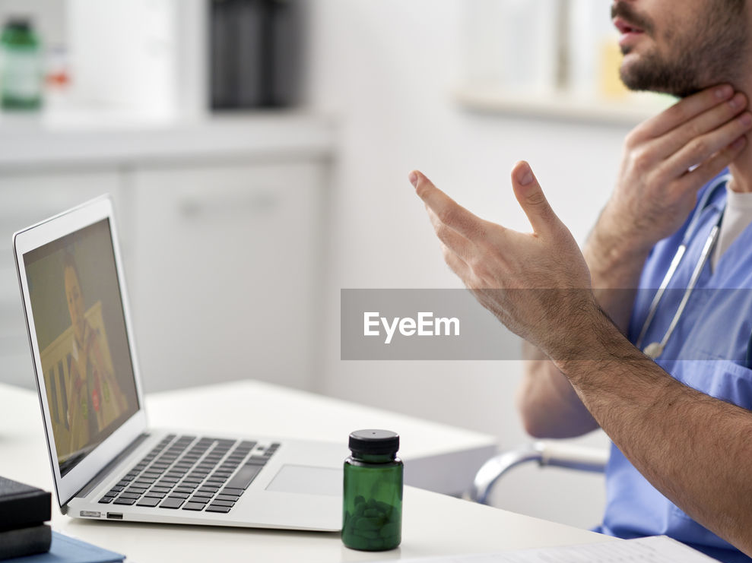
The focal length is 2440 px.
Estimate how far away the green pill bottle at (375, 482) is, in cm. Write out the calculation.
Edges: (375, 429), (371, 551)
Actual span ≈ 9.2 cm
Apparent span = √((375 − 371)² + (551 − 429)²) = 122 px
Depth = focal length × actual span / apparent span = 2440 × 9.2 / 122 = 184.0 cm
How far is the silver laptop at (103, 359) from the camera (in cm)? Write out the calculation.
Edges: (110, 199), (110, 521)
Actual span ≈ 26.0 cm
Apparent span = 521 − 199 = 322 px
Depth = focal length × actual span / apparent span = 2440 × 26.0 / 322 = 197.0 cm
